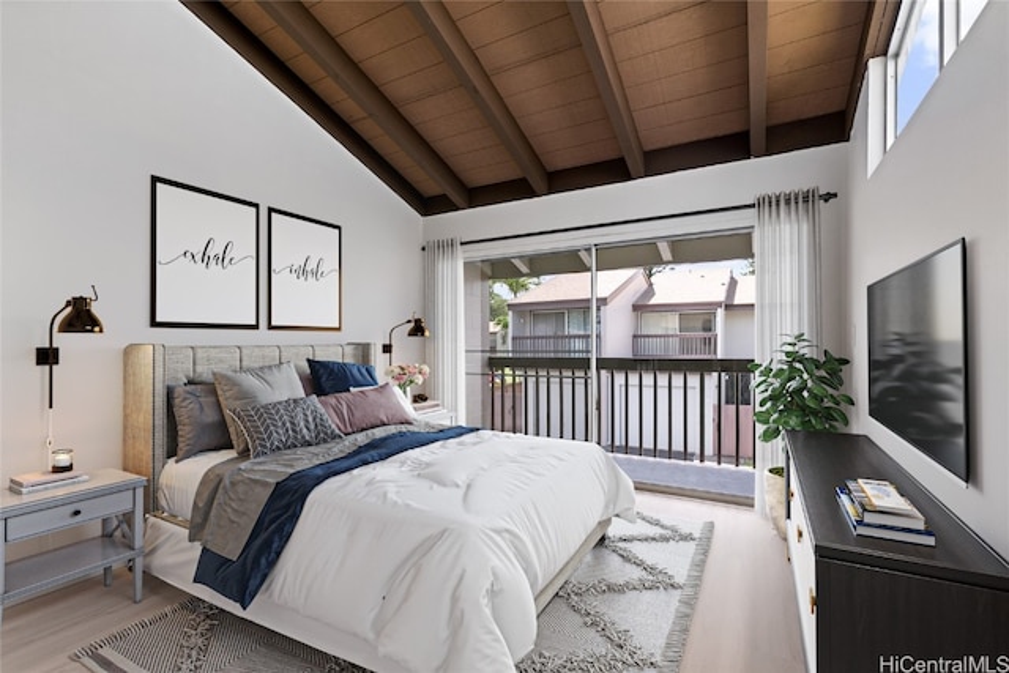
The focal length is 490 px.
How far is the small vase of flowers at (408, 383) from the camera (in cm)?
425.4
